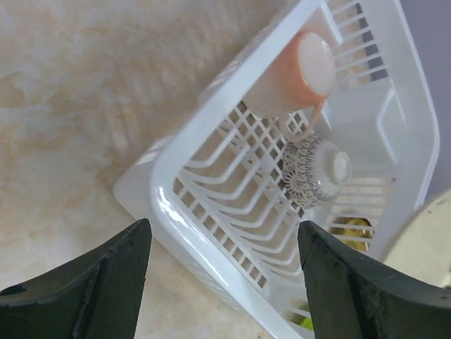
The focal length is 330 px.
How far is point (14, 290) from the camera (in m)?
0.077
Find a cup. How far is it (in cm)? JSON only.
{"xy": [298, 82], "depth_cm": 35.1}
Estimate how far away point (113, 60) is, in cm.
32.0
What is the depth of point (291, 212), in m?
0.470
